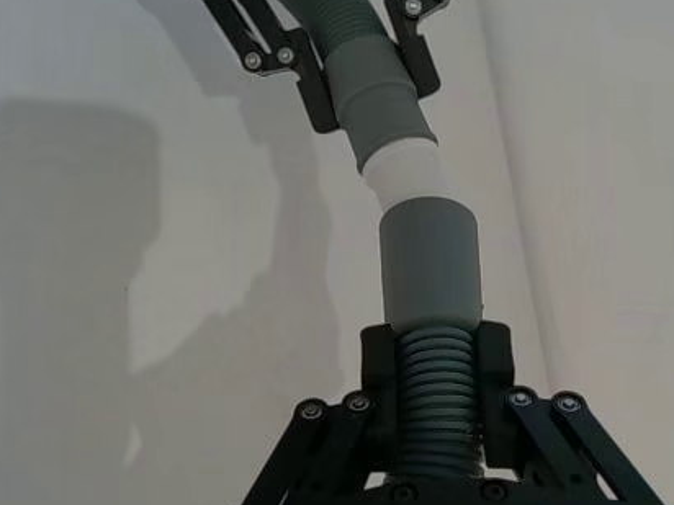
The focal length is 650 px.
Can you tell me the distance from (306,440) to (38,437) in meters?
0.10

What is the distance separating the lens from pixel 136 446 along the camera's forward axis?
211 millimetres

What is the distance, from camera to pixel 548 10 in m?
0.43

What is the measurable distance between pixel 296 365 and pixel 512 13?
29.4 cm

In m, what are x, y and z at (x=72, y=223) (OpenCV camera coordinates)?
(-0.083, -0.009, 0.214)

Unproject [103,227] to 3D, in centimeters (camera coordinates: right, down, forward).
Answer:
(-7.6, -0.8, 22.0)

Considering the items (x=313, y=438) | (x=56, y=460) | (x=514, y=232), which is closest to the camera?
(x=313, y=438)

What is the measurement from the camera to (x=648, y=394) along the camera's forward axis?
1.242ft

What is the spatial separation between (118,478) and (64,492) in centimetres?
1.5

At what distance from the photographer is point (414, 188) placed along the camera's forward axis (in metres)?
0.17

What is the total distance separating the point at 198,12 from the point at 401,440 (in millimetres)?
191

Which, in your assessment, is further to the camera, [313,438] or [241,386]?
[241,386]

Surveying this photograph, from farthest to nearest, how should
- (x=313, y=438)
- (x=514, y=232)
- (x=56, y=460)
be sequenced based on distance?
1. (x=514, y=232)
2. (x=56, y=460)
3. (x=313, y=438)

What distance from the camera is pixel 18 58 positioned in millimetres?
214

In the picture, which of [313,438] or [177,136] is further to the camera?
[177,136]

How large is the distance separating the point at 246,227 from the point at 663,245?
0.26 meters

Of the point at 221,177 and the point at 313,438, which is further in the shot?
the point at 221,177

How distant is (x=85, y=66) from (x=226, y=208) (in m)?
0.07

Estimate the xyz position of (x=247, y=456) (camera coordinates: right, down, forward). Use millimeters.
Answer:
(-32, 74, 235)

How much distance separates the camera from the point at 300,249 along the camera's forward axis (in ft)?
0.88

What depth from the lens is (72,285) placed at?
210 millimetres

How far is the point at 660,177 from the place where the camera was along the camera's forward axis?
0.38m

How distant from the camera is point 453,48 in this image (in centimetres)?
38.0
